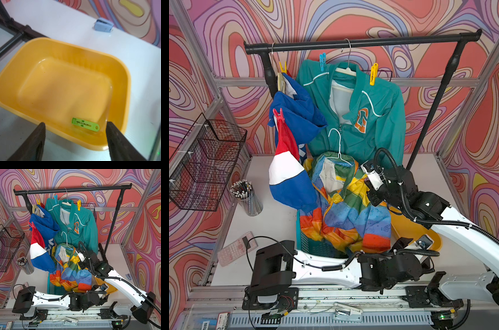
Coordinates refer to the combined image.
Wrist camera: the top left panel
1. How far must the fingertips go to be at the yellow tub @ [7, 84]?
[A] 11.0 in [B] 7.0 in
[B]
2. Is the gripper going to be short of the green clothespin @ [85, 124] even after moving 3 in in the direction it points?
[A] No [B] Yes
[A]
3. need to line the fingers up with the green clothespin @ [85, 124], which way, left or right?
[A] right [B] left
[A]
